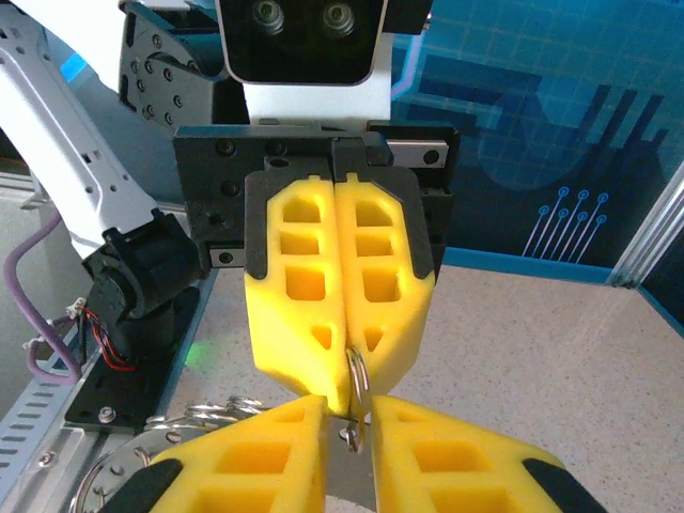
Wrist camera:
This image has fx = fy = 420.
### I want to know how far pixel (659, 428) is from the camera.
18.8 inches.

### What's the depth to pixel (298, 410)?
3.2 inches.

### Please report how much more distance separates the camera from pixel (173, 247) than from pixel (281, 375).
10.1 inches.

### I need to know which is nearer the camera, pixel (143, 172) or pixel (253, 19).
Pixel (253, 19).

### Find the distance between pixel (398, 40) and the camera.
22.6 inches.

